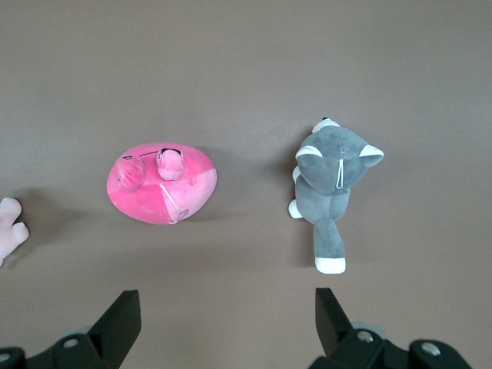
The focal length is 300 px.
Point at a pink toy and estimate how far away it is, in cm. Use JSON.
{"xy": [161, 182], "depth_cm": 45.8}
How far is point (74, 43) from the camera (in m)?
0.592
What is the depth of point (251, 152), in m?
0.613
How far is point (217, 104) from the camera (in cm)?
60.6
